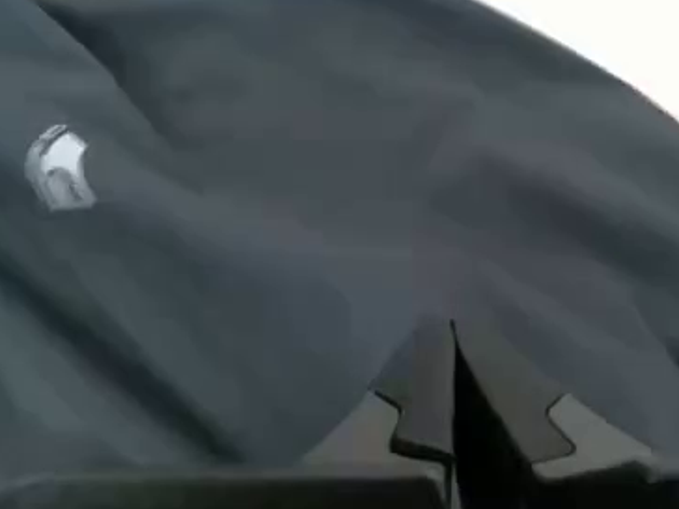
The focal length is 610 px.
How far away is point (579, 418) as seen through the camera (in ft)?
0.219

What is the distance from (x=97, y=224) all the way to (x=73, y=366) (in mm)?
50

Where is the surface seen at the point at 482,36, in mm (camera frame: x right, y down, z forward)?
(63, -95, 258)

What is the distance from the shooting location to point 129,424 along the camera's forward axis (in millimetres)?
205

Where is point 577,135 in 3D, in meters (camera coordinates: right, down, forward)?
(0.097, -0.049, 0.238)

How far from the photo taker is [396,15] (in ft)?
0.867

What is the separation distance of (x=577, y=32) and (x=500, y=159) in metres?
0.104

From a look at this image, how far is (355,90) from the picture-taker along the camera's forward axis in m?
0.252

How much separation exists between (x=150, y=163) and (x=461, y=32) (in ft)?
0.467

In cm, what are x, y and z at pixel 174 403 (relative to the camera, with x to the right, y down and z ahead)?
(-5.4, 5.0, 20.7)

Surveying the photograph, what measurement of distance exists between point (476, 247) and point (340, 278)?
0.053 metres

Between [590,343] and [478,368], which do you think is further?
[590,343]

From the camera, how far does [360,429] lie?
6.6cm

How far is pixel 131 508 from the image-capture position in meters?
0.036

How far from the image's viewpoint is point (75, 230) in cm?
22.4

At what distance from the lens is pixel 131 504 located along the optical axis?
3.6 cm

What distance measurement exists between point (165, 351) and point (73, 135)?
9.2cm

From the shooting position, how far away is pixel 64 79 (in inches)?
9.64

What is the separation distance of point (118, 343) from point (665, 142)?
0.731 feet

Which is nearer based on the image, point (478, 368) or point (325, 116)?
point (478, 368)
